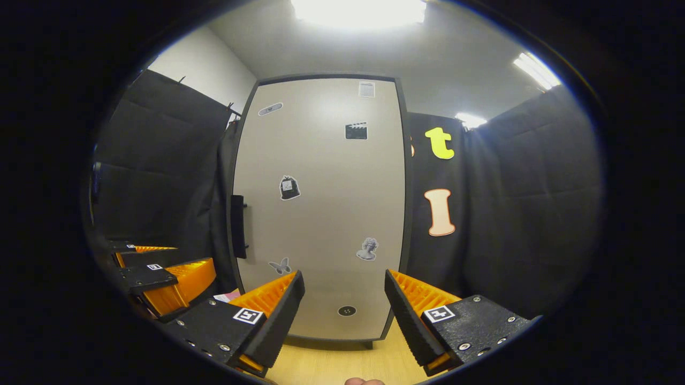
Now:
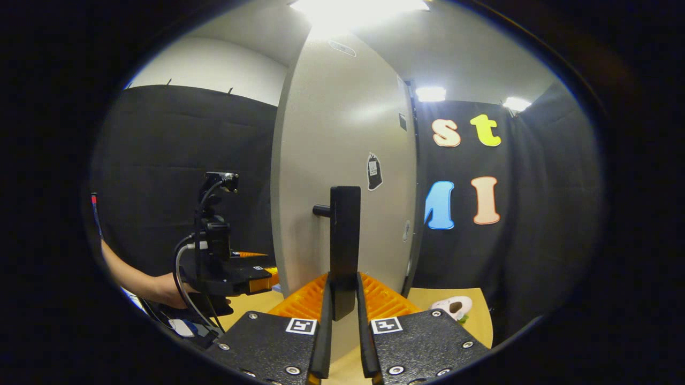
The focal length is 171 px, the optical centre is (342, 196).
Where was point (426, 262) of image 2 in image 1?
hidden
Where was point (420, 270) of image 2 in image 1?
hidden
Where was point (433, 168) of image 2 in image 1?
hidden
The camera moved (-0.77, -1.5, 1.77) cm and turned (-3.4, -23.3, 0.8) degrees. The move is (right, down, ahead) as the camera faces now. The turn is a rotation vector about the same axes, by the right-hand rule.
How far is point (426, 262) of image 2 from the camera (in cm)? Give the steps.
In image 1: hidden, so can't triangulate
Estimated depth ≈ 69.6 cm
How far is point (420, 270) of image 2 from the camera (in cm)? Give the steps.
In image 1: hidden, so can't triangulate
Estimated depth ≈ 69.6 cm
